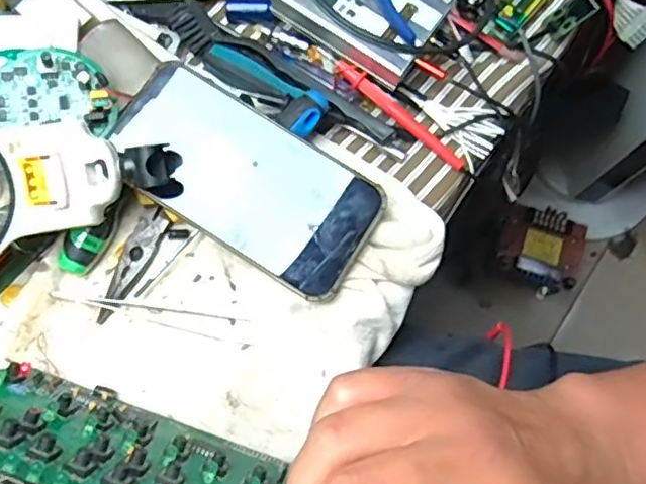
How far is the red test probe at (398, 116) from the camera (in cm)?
42.1
